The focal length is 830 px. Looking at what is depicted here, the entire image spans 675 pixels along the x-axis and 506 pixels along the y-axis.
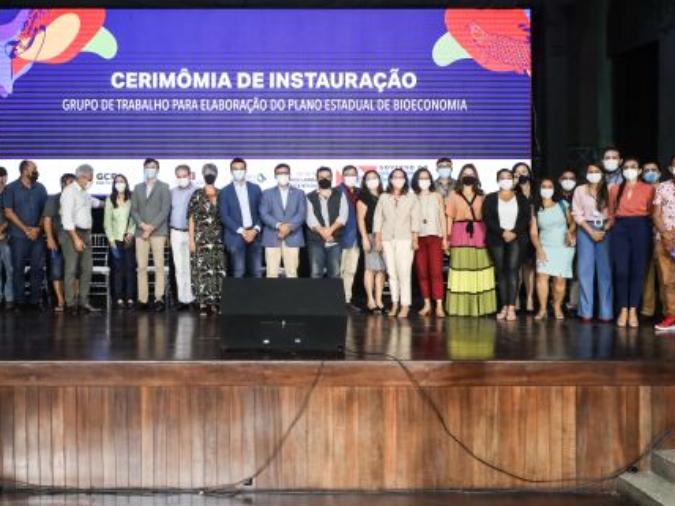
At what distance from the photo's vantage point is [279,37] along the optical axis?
9.59 metres

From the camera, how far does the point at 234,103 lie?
31.3ft

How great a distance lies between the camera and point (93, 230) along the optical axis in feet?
30.2

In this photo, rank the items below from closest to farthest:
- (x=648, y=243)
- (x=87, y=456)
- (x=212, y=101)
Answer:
(x=87, y=456) < (x=648, y=243) < (x=212, y=101)

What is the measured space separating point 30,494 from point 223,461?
3.47 feet

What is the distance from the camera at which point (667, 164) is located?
9655mm

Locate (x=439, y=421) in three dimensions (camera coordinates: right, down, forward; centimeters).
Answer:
(55, 93, 469)

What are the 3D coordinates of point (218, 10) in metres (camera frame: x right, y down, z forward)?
(-1.37, -2.80, 9.50)

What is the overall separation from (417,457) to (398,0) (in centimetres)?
630

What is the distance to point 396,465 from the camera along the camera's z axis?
4.67 meters

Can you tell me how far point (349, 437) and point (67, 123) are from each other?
6.14 meters

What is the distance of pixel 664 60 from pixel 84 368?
25.2 feet

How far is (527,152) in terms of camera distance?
10.00 m

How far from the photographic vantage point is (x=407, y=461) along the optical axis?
4675 mm

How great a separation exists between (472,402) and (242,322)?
1346 mm

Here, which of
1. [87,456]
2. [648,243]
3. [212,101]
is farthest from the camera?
[212,101]

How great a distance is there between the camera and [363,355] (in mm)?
4912

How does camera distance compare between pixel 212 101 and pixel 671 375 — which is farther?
pixel 212 101

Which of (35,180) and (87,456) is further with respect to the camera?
(35,180)

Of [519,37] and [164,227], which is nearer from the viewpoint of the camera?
[164,227]

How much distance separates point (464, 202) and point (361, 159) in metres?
2.86

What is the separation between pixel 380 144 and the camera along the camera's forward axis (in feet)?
32.0

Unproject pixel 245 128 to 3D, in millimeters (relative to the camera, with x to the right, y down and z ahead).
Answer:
(-1069, -1437, 9561)
